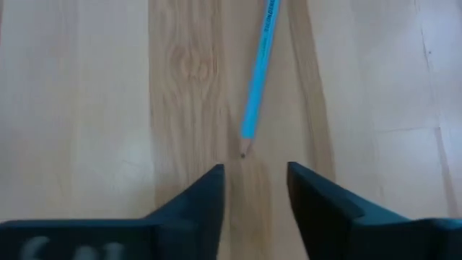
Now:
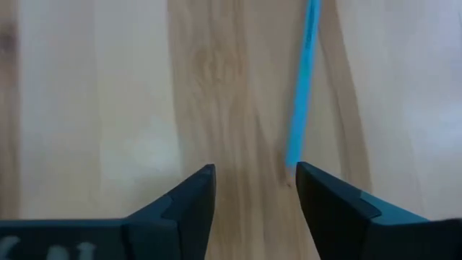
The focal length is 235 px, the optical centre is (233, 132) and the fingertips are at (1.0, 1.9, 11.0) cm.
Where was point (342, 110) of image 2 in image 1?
[310, 110]
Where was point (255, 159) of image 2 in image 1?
[225, 154]
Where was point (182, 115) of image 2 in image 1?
[156, 113]
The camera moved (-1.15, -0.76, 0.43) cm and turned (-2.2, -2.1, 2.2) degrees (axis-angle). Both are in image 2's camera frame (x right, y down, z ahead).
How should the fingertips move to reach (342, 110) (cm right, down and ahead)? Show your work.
In image 1: (310, 110)
Lens distortion: small
Without the rotation = (310, 110) rotated by (2.2, 2.1, -2.2) degrees = (319, 97)
Shift in x = 319 - 342 = -23 px
Pixels from centre = 319 - 233 = 86 px
Depth = (focal length × move right - pixels from centre × move ahead) / shift = (235 × (-1.15) - 86 × 0.43) / (-23) = (-270.25 - 36.98) / (-23) = -307.23 / (-23) = 13.4 cm
Right of the camera = (x - centre x) × depth / focal length = (342 - 233) × 13.4 / 235 = 6.2 cm
Down from the camera = (y - centre y) × depth / focal length = (110 - 132) × 13.4 / 235 = -1.3 cm
Offset = (right, down, depth) - fingertips = (6.2, -1.3, 13.4) - (1.0, 1.9, 11.0) = (5.2, -3.2, 2.4) cm
Between the fingers? no
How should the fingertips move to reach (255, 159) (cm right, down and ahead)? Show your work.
In image 1: (225, 154)
Lens distortion: small
Without the rotation = (225, 154) rotated by (2.2, 2.1, -2.2) degrees = (234, 145)
Shift in x = 234 - 255 = -21 px
Pixels from centre = 234 - 233 = 1 px
Depth = (focal length × move right - pixels from centre × move ahead) / shift = (235 × (-1.15) - 1 × 0.43) / (-21) = (-270.25 - 0.43) / (-21) = -270.68 / (-21) = 12.9 cm
Right of the camera = (x - centre x) × depth / focal length = (255 - 233) × 12.9 / 235 = 1.2 cm
Down from the camera = (y - centre y) × depth / focal length = (159 - 132) × 12.9 / 235 = 1.5 cm
Offset = (right, down, depth) - fingertips = (1.2, 1.5, 12.9) - (1.0, 1.9, 11.0) = (0.2, -0.4, 1.9) cm
Between the fingers? no
